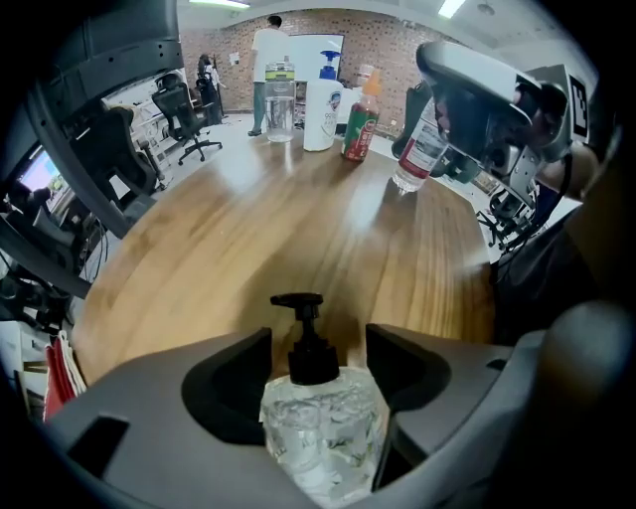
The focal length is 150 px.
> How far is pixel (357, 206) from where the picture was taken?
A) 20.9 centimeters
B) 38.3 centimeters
A
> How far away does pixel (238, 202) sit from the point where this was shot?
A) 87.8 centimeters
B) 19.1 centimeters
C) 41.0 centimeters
B
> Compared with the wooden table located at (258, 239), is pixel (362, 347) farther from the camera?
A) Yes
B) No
B
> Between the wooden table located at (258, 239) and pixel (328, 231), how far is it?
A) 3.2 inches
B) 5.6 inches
A
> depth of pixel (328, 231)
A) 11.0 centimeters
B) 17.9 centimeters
B
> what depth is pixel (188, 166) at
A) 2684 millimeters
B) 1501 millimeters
B
